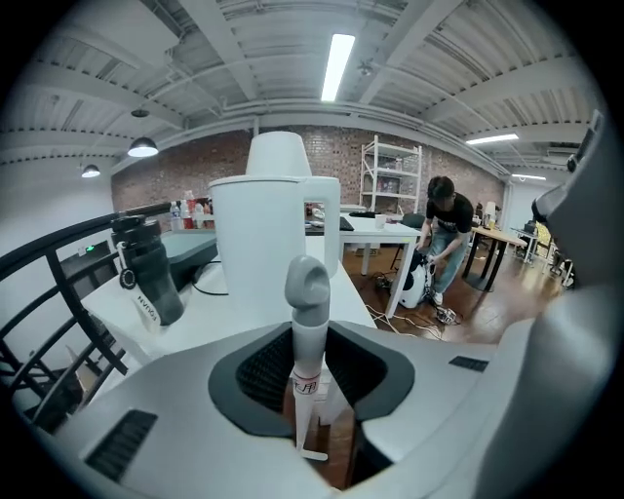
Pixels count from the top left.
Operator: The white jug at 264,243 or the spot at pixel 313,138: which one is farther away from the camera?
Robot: The spot at pixel 313,138 is the farther one.
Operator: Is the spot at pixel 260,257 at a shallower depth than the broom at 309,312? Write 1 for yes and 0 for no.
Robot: 0
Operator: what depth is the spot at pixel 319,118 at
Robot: About 248.3 centimetres.
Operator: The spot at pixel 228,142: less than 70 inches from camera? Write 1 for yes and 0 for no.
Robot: 0
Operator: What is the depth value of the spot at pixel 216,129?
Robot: The camera is 231.1 centimetres from the spot at pixel 216,129.
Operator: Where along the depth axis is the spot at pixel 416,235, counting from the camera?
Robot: 85.5 centimetres from the camera.
